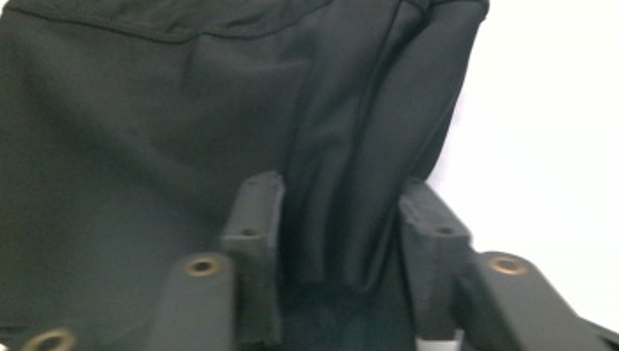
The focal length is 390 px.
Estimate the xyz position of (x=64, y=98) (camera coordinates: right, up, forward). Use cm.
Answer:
(-11.5, 3.6, 17.6)

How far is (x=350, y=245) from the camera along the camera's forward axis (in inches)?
3.94

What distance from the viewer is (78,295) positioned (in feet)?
0.410

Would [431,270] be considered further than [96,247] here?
No

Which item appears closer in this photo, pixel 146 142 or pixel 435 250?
pixel 435 250

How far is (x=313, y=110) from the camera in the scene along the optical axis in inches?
5.28

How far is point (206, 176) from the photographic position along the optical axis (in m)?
0.147

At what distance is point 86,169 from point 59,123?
0.106 ft

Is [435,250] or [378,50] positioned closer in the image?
[435,250]

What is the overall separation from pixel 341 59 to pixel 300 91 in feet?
0.073

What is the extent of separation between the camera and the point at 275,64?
16.3 cm

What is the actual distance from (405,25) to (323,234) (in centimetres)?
7.7

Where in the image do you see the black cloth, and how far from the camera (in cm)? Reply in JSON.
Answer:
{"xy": [187, 121], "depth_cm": 16.0}

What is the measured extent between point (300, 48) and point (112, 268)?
0.112m

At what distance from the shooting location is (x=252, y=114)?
0.155 meters

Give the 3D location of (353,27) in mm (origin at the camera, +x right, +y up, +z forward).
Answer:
(16, 54, 141)

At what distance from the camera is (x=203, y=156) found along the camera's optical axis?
15.1cm

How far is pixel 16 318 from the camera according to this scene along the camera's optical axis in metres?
0.126
